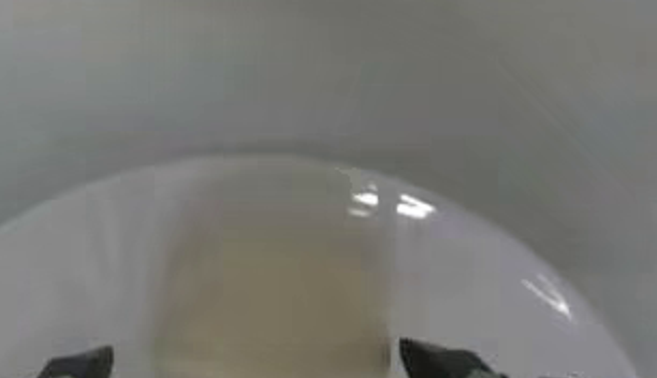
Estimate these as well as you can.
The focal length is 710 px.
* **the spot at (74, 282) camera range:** 223 millimetres
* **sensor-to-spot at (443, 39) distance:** 276 millimetres
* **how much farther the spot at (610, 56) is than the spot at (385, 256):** 43 millimetres
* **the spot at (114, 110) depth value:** 243 millimetres
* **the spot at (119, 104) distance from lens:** 244 millimetres
